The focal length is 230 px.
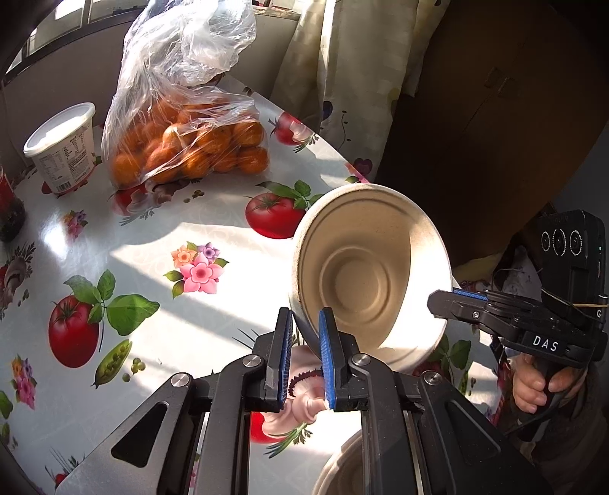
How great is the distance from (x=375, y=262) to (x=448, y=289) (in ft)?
0.216

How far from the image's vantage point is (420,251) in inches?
6.86

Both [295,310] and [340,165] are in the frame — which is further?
[340,165]

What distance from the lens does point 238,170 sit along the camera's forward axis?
0.875 feet

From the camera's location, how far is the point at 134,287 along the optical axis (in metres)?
0.166

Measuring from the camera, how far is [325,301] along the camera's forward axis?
167 millimetres

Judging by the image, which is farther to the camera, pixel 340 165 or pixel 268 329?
pixel 340 165

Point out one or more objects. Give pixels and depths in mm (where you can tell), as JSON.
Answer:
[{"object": "beige fibre bowl", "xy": [369, 278], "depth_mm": 187}, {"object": "white lidded tub", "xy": [61, 149]}, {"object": "curtain", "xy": [343, 76], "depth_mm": 341}, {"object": "tomato-and-flower oilcloth", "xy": [152, 267], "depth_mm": 181}]

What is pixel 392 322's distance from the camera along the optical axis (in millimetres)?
176

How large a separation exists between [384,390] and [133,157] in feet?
0.960

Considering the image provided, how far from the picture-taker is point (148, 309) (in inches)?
6.36

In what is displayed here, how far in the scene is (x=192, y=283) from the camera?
0.187 metres

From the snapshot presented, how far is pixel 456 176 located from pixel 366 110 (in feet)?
1.801

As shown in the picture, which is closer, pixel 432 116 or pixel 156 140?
pixel 156 140

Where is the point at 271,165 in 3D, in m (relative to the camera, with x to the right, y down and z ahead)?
(-0.043, -0.121, 0.297)

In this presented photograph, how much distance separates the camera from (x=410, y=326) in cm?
16.4

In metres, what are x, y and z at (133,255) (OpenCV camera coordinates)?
(-0.161, 0.000, 0.179)

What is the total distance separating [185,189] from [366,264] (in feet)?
0.690
